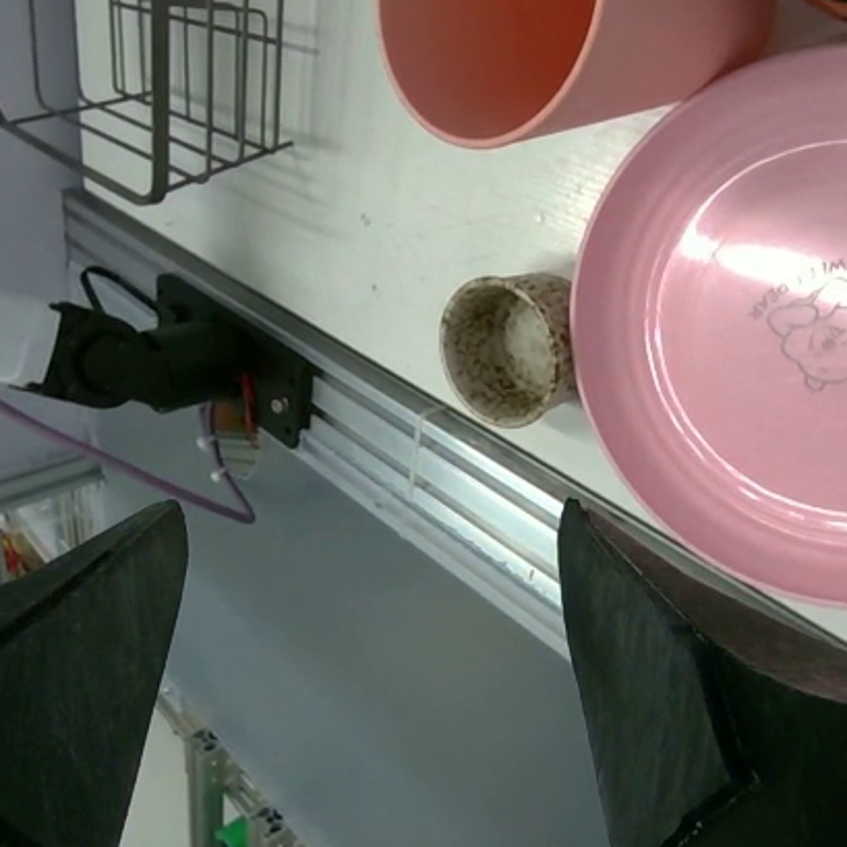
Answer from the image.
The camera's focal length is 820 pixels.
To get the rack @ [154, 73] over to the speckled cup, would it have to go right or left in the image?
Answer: right
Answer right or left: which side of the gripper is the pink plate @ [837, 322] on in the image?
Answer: right
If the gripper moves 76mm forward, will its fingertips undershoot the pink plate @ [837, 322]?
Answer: yes
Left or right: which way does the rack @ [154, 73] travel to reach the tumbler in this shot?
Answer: right
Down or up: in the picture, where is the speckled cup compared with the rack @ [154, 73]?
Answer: down
